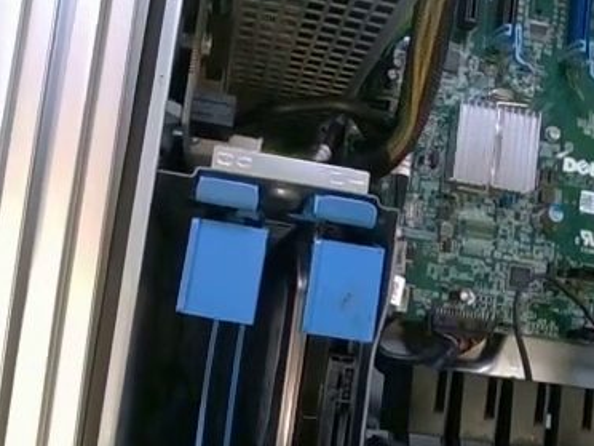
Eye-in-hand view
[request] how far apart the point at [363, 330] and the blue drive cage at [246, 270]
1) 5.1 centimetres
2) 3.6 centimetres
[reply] 2
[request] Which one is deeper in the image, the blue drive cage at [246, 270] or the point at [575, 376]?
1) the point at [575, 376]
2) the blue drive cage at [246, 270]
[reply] 1
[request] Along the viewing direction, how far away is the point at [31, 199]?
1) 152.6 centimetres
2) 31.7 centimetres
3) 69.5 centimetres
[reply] 2
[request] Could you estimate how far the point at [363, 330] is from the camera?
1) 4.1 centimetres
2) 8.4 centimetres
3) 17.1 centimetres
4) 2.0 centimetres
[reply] 3
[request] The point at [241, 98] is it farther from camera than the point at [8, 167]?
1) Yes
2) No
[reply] 2
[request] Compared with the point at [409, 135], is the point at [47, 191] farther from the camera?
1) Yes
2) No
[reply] 1
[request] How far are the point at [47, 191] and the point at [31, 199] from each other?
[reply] 0.9 centimetres
